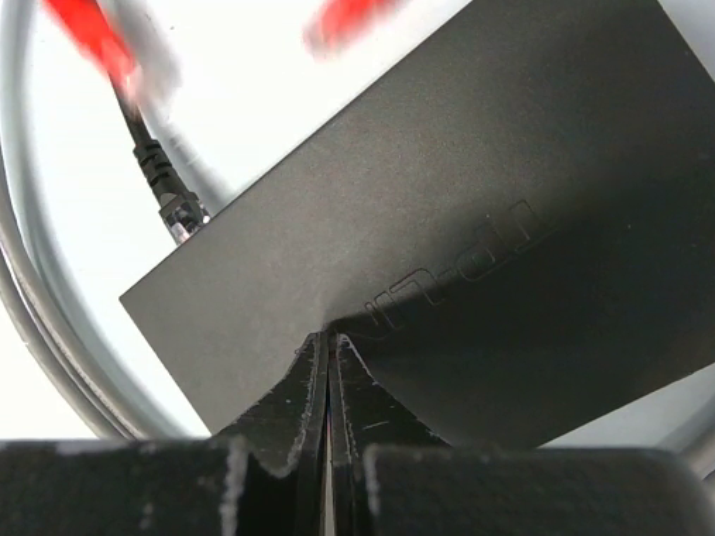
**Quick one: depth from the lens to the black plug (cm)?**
16.2

